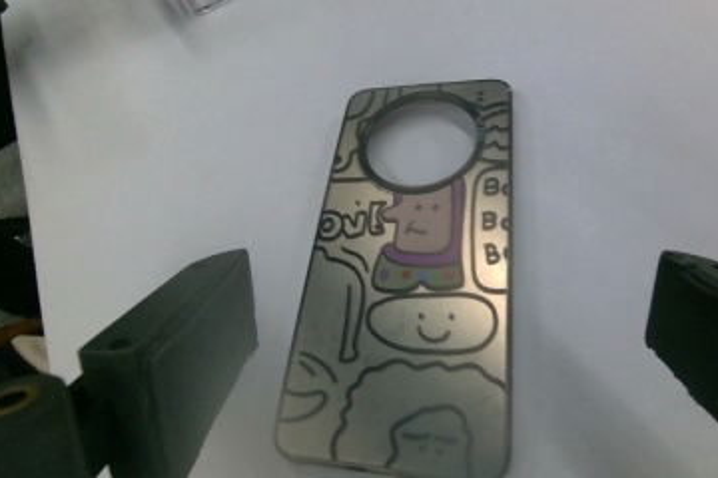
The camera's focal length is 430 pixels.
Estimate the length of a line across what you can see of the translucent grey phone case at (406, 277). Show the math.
Physical size ~ 7.8 cm
Opposite edges: (309, 277), (510, 279)
Apparent size = sqrt((510 - 309)**2 + (279 - 277)**2) = 201 px
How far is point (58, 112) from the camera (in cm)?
27.9
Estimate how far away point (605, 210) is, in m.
0.17
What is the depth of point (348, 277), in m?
0.17
